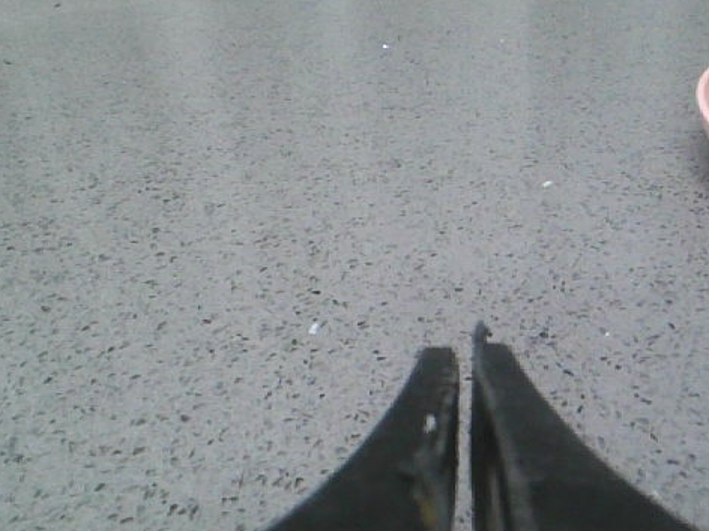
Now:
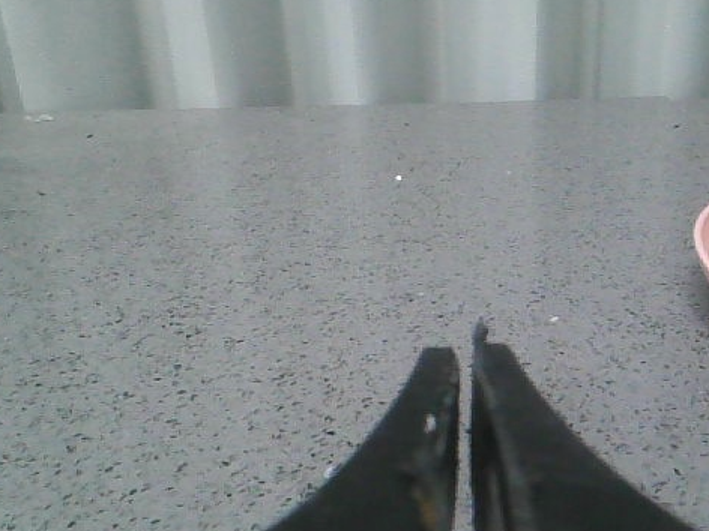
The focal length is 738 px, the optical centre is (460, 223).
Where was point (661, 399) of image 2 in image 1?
[657, 258]
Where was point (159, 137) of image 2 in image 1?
[131, 6]
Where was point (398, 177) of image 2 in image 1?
[385, 46]
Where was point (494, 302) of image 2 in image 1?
[486, 167]
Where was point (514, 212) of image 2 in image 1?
[507, 79]
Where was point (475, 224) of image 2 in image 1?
[466, 91]
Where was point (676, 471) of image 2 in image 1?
[671, 325]
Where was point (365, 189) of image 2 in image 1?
[350, 58]
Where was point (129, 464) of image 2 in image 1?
[107, 322]
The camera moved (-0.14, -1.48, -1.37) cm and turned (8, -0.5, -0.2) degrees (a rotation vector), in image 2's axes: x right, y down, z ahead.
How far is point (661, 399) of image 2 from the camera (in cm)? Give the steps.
Same point in image 1: (657, 258)
Lens distortion: small
Without the rotation = (657, 258) rotated by (-8, 0.5, 0.2) degrees = (667, 364)
Parallax in y = 364 - 399 = -35 px
Pixels from centre = 364 - 223 = 141 px
Depth = (focal length * move down - pixels from centre * move ahead) / parallax = (738 * (-1.48) - 141 * (-1.37)) / (-35) = (-1092.24 - (-193.17)) / (-35) = -899.07 / (-35) = 25.7 cm
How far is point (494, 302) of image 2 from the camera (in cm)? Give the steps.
Same point in image 1: (486, 167)
Lens distortion: small
Without the rotation = (486, 167) rotated by (-8, 0.5, 0.2) degrees = (492, 270)
Parallax in y = 270 - 302 = -32 px
Pixels from centre = 270 - 223 = 47 px
Depth = (focal length * move down - pixels from centre * move ahead) / parallax = (738 * (-1.48) - 47 * (-1.37)) / (-32) = (-1092.24 - (-64.39)) / (-32) = -1027.85 / (-32) = 32.1 cm
